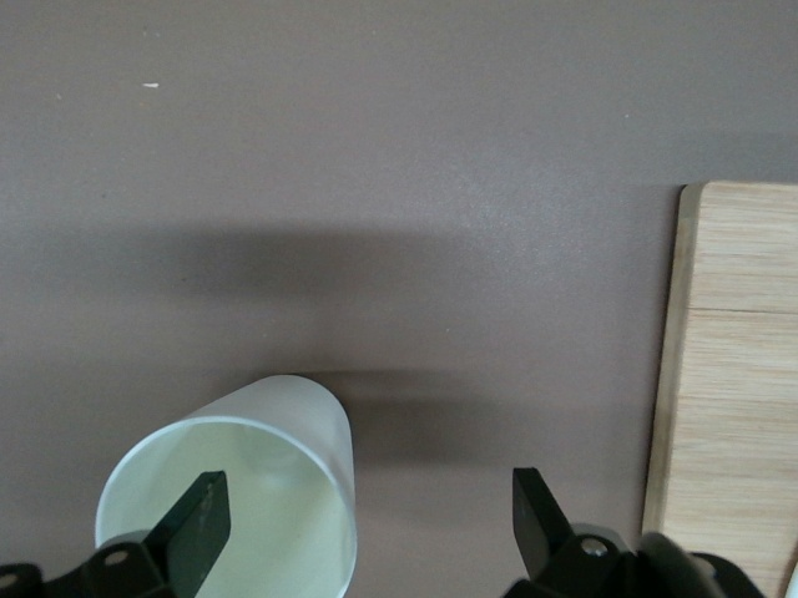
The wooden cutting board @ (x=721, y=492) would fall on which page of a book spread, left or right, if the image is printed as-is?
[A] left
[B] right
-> B
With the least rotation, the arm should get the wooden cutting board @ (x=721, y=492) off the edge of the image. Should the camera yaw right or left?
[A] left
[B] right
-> A
